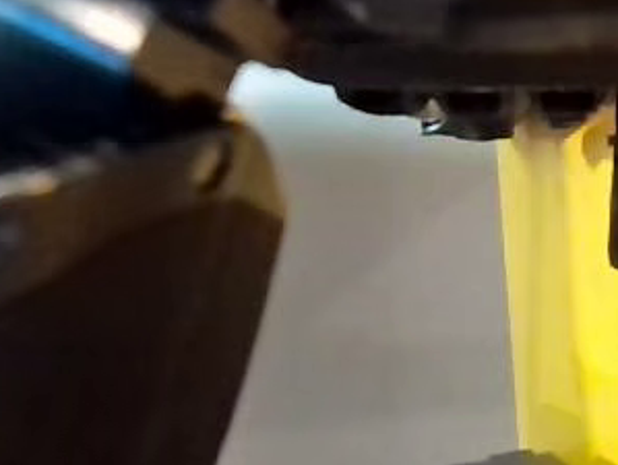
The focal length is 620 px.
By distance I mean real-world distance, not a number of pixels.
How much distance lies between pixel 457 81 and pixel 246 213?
31 mm

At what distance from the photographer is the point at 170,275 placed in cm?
6.1

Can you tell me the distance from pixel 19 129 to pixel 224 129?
1.7 cm

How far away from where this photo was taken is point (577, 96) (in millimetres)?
99

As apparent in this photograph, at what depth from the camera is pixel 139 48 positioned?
58mm

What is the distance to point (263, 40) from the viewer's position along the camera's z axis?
0.065 meters

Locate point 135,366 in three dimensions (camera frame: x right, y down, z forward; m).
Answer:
(-0.015, 0.012, 0.061)

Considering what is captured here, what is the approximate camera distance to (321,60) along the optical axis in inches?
2.94

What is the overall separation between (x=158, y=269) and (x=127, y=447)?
18 millimetres

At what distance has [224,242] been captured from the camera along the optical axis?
0.066 metres

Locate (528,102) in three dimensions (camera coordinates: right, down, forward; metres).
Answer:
(0.042, -0.025, 0.115)

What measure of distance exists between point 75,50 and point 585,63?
0.174 ft

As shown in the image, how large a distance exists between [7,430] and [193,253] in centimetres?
1.9

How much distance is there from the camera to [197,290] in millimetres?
65

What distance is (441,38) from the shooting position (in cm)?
6.6

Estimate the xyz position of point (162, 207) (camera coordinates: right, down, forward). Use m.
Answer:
(-0.012, -0.002, 0.058)

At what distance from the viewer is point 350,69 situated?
7.6 centimetres
